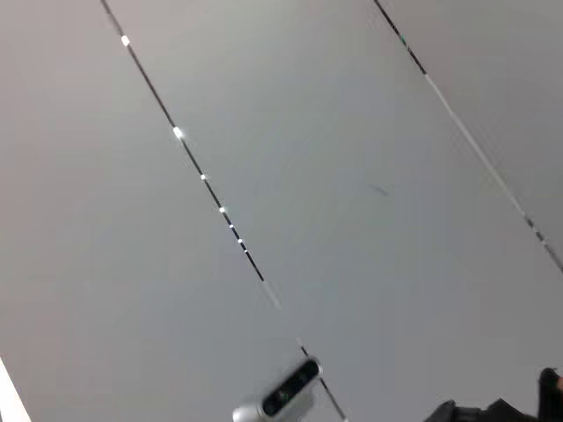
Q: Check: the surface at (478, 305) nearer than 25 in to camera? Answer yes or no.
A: no
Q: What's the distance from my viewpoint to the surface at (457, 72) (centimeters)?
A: 92.6 cm
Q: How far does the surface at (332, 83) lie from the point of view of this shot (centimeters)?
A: 91.7 cm
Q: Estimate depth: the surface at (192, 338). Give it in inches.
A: 32.3 in
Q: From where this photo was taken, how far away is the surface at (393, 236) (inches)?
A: 34.3 in
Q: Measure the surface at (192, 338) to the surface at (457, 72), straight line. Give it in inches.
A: 24.7 in
